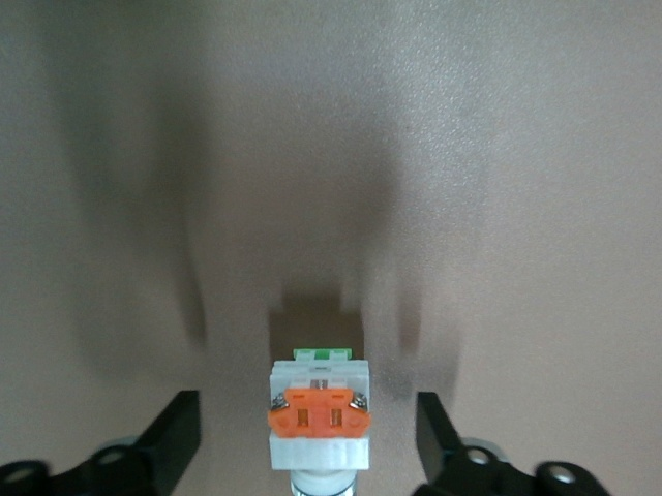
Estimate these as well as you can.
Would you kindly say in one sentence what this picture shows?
It shows a white and orange component with a green end piece between two black gripper fingers, against a plain pale surface.
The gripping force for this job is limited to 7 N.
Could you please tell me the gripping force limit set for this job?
7 N
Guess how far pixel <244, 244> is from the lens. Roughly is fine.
approximately 15 centimeters
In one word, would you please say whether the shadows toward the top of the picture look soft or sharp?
Soft
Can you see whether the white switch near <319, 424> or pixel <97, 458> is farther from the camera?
the white switch near <319, 424>
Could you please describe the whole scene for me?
A small white component with an orange block on its front and a green piece at its far end sits at the bottom centre of the view, between two black gripper fingers. Behind it is a plain, pale greyish-beige surface. Several soft, dark shadows stretch up across that surface.
